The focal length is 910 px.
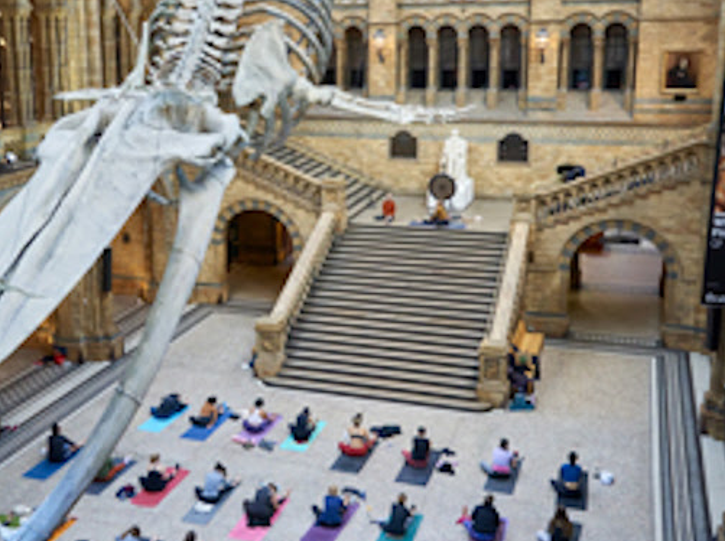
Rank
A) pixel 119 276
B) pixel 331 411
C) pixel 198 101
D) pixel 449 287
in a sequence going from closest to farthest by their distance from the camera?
1. pixel 198 101
2. pixel 331 411
3. pixel 449 287
4. pixel 119 276

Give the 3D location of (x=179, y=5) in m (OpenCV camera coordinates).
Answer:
(-2.43, -3.54, 12.00)

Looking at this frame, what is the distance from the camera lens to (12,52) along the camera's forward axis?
18235 mm

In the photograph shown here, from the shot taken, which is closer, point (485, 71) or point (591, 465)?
point (591, 465)

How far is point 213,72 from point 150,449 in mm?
8131

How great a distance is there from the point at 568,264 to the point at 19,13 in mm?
13957

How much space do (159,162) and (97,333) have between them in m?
14.1

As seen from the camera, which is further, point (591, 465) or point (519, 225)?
point (519, 225)

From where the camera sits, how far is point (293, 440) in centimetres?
1669

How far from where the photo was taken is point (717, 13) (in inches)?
1003

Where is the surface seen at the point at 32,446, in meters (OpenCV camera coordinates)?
(-5.97, 3.19, 16.29)

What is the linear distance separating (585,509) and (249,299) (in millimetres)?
13251

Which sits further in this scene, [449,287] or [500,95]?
[500,95]

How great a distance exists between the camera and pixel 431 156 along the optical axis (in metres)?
28.4

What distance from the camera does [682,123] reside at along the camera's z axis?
26.2 metres

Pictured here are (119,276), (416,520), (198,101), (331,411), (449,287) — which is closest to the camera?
(198,101)

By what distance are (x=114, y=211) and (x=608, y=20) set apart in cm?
2279

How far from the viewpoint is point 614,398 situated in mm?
18789

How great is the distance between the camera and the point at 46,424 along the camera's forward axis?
56.4 feet

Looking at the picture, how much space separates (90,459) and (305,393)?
13245 millimetres

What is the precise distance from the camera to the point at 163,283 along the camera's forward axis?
7.06 metres

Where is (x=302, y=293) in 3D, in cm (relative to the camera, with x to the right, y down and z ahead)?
(-141, 54, 2131)

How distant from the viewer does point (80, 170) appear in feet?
23.4
